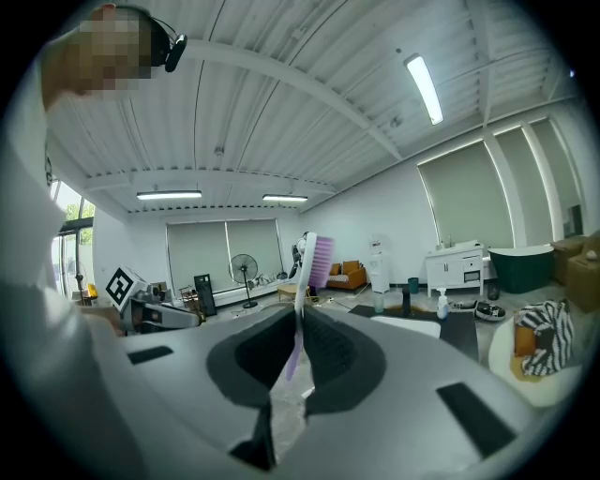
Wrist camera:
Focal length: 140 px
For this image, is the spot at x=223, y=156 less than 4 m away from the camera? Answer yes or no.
Yes.
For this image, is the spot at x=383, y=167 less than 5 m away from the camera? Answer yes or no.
Yes.
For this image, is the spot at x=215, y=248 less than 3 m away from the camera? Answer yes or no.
No.
